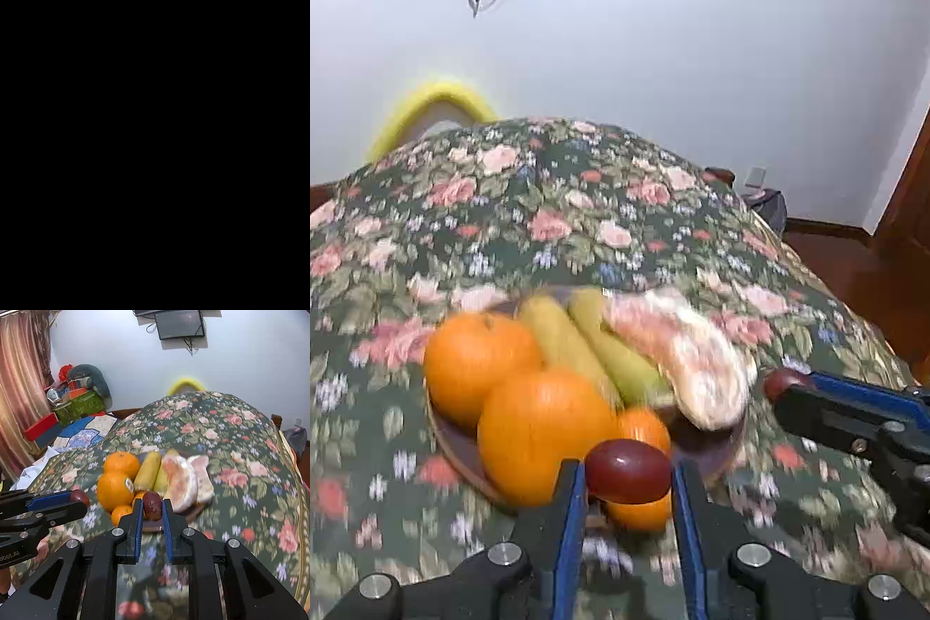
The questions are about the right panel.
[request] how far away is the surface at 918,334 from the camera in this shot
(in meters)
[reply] 1.60
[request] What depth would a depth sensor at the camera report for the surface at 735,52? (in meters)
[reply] 1.35
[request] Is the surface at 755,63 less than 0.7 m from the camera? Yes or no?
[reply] No
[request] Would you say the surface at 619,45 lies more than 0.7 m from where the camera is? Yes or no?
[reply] Yes
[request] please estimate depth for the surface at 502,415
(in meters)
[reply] 0.17
